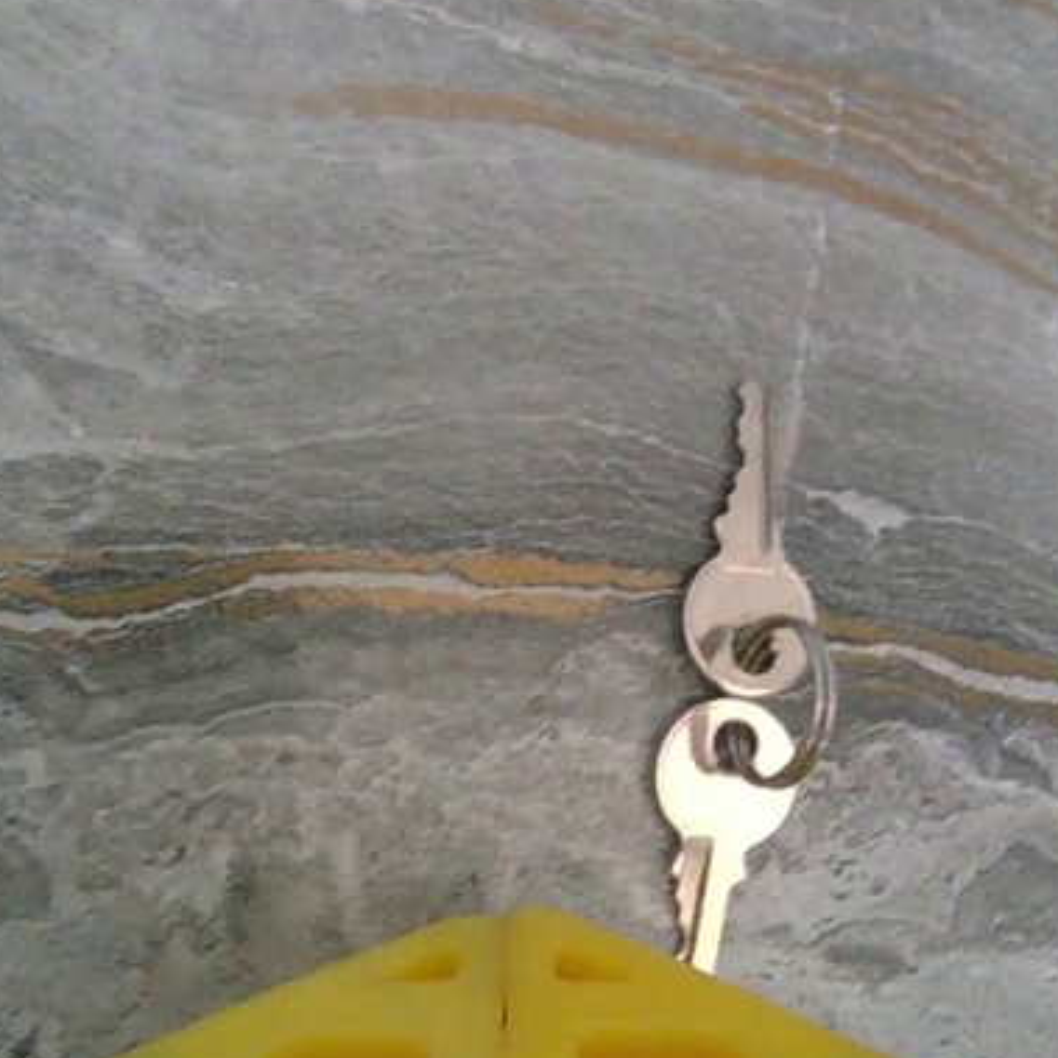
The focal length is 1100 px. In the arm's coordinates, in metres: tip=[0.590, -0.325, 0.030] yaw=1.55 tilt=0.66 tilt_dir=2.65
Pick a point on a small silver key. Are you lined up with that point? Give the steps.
Small silver key: pixel (724, 813)
Going straight down, the gripper lands at: (490, 967)
Offset right in the picture ≈ 0.022 m
Offset up in the picture ≈ 0.012 m
Picture right, in the arm's axes = (cos(yaw), sin(yaw)) = (cos(1.55), sin(1.55)) = (0.021, 1.000)
Picture up, in the arm's axes = (-sin(yaw), cos(yaw)) = (-1.000, 0.021)
Move = offset right · picture right + offset up · picture up = 0.022 · (0.021, 1.000) + 0.012 · (-1.000, 0.021) = (-0.012, 0.022) m
Goal = tip + move = (0.590, -0.325) + (-0.012, 0.022) = (0.578, -0.303) m
Length of the move = √((-0.012)² + 0.022²) = 0.025 m
Lined up (within 0.02 m)? 0.025 ≥ 0.02, so no
